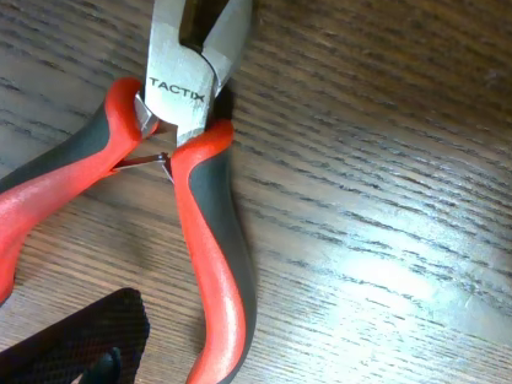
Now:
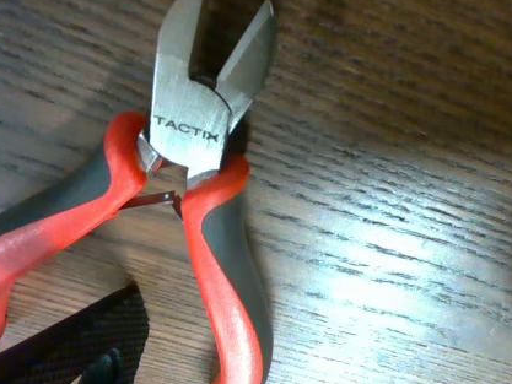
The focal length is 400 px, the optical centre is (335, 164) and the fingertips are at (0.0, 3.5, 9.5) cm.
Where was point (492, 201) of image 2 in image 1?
[459, 171]
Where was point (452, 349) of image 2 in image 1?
[429, 322]
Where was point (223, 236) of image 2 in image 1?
[209, 192]
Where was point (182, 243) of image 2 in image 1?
[173, 205]
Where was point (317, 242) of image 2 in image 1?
[298, 208]
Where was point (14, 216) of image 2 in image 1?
[25, 172]
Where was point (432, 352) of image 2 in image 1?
[410, 326]
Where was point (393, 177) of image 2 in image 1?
[366, 145]
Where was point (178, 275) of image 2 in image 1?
[171, 239]
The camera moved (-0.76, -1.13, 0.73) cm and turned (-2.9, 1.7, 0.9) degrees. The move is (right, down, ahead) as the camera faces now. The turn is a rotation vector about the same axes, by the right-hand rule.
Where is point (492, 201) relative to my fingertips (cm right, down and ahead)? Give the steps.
Same point in image 1: (459, 171)
Lens distortion: small
Corrected for the turn = (459, 171) rotated by (2.9, -1.7, -0.9) degrees = (446, 149)
Parallax in y = 149 − 201 = -52 px
Pixels from centre = 149 − 164 = -15 px
Depth = (focal length × move down − pixels from centre × move ahead) / parallax = (400 × (-1.13) − (-15) × 0.73) / (-52) = (-452 − (-10.95)) / (-52) = -441.05 / (-52) = 8.5 cm
Right of the camera = (x − centre x) × depth / focal length = (492 − 335) × 8.5 / 400 = 3.3 cm
Down from the camera = (y − centre y) × depth / focal length = (201 − 164) × 8.5 / 400 = 0.8 cm
From the fingertips = (right, down, depth) − fingertips = (3.3, 0.8, 8.5) − (0.0, 3.5, 9.5) = (3.3, -2.7, -1.0) cm
Between the fingers? no
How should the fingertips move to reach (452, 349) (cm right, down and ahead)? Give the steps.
Same point in image 1: (429, 322)
Lens distortion: small
Corrected for the turn = (429, 322) rotated by (2.9, -1.7, -0.9) degrees = (417, 297)
Parallax in y = 297 − 349 = -52 px
Pixels from centre = 297 − 164 = 133 px
Depth = (focal length × move down − pixels from centre × move ahead) / parallax = (400 × (-1.13) − 133 × 0.73) / (-52) = (-452 − 97.09) / (-52) = -549.09 / (-52) = 10.6 cm
Right of the camera = (x − centre x) × depth / focal length = (452 − 335) × 10.6 / 400 = 3.1 cm
Down from the camera = (y − centre y) × depth / focal length = (349 − 164) × 10.6 / 400 = 4.9 cm
From the fingertips = (right, down, depth) − fingertips = (3.1, 4.9, 10.6) − (0.0, 3.5, 9.5) = (3.1, 1.4, 1.1) cm
Between the fingers? maybe
